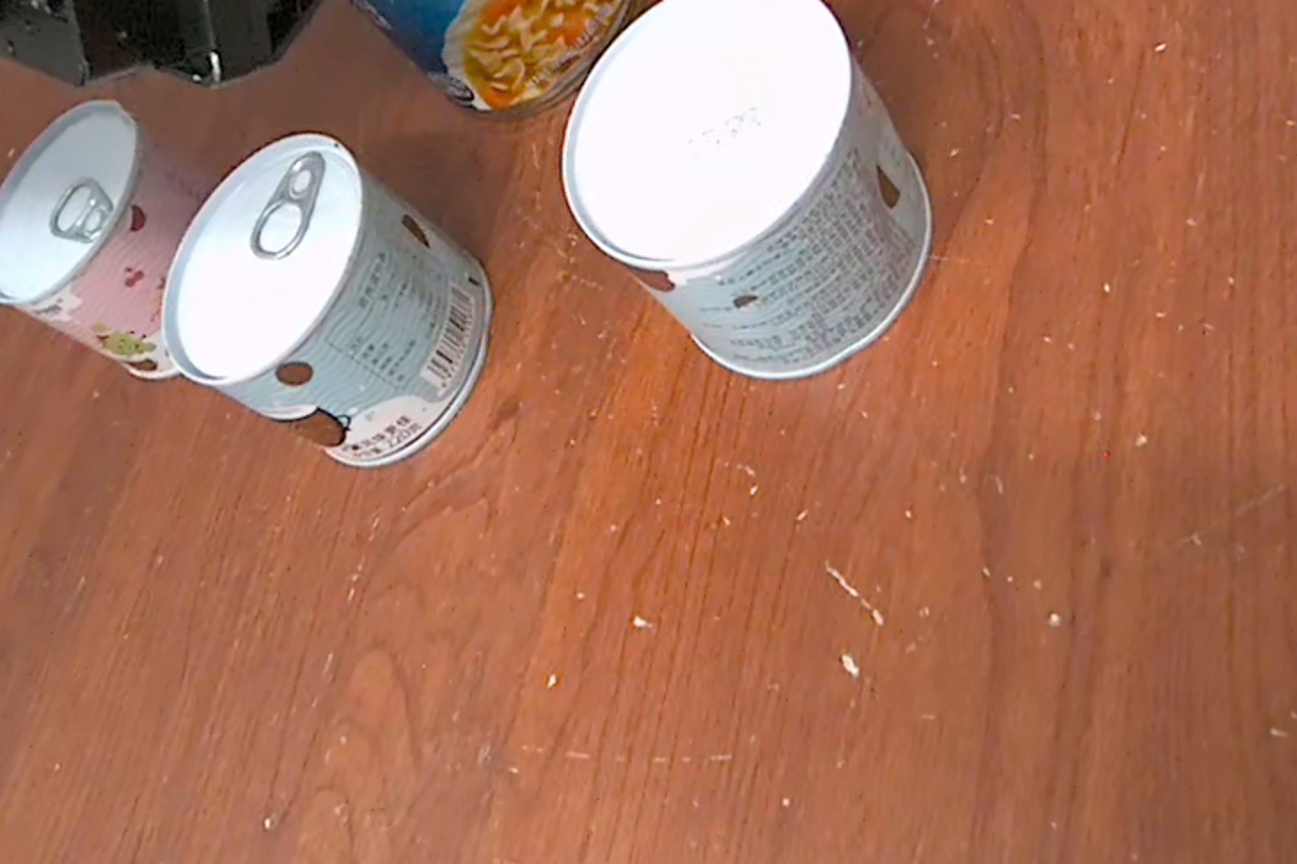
What's the grasp width for the white-topped can at 742,178? (in millimetres) Don't use digits.
sixty-six millimetres
What's the end-to-end length of the white-topped can at 742,178? (in millimetres) Don't use digits.
ninety-six millimetres
How far from the camera would you say the white-topped can at 742,178 is? (in millimetres) Don't use digits.
two hundred seventy-two millimetres
Measure how far the white-topped can at 742,178 and the plain-lidded pale can at 93,206 are from each other. (in millimetres) Don't use digits.
two hundred forty-five millimetres
